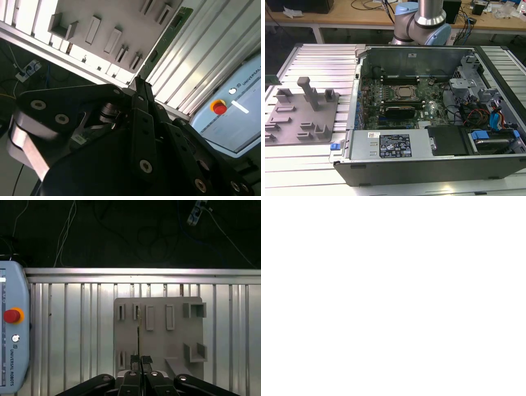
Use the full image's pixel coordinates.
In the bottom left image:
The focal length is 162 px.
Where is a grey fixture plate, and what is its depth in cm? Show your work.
Pixel: (163, 343)
Edges: (114, 337), (202, 337)
Size in the image = 202 - 114 = 88 px
Physical size ≈ 20.8 cm
Distance from the camera = focal length · physical size / size in the image = 162 · 20.8 / 88 = 38.3 cm
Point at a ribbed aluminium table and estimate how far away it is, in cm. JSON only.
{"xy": [73, 334], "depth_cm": 38.8}
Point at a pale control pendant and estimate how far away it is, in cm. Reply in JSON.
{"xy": [14, 355], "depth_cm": 35.3}
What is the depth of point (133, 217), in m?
1.230
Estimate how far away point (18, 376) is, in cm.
35.2
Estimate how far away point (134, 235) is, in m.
1.226
